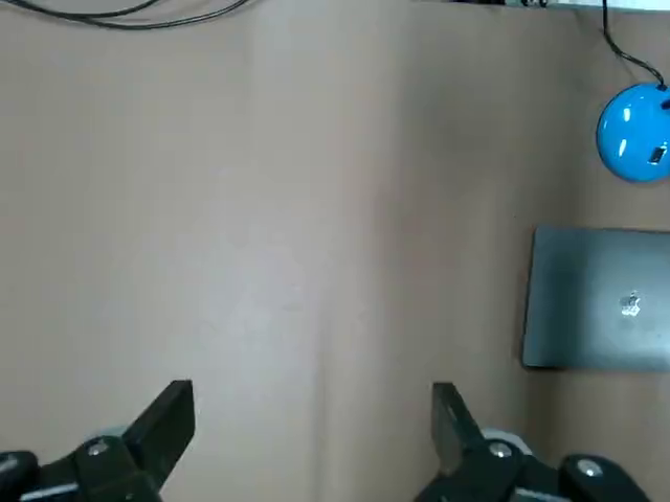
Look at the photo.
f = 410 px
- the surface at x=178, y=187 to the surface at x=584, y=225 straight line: 0.608 metres
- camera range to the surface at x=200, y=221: 0.597 metres
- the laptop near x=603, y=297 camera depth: 0.612 metres
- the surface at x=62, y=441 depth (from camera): 0.621 metres
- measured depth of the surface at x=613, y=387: 0.630 metres
